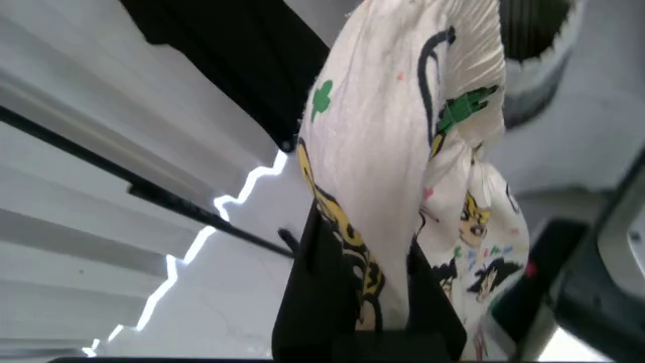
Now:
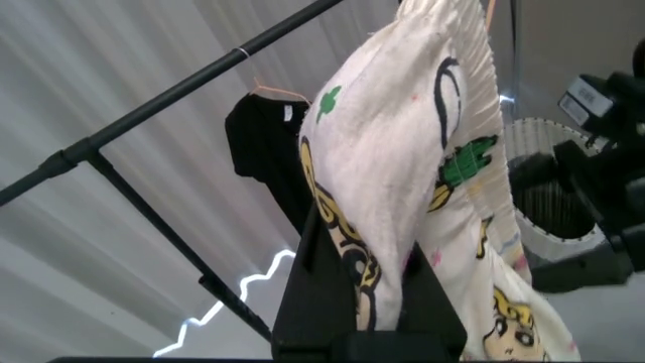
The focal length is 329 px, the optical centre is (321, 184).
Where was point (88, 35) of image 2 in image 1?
out of view
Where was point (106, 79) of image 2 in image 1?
out of view
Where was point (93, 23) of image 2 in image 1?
out of view
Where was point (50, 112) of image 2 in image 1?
out of view
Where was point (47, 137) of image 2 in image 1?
out of view
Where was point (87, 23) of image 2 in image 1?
out of view
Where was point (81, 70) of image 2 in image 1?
out of view
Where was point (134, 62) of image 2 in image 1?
out of view
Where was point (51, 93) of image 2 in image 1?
out of view
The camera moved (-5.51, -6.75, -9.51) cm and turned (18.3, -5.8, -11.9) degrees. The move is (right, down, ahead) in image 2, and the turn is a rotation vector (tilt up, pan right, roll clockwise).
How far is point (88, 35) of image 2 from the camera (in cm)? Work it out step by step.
Match in image 1: out of view, so can't triangulate
Depth ≈ 81.0 cm
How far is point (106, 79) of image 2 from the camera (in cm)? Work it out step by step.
Match in image 1: out of view, so can't triangulate
Depth ≈ 86.7 cm
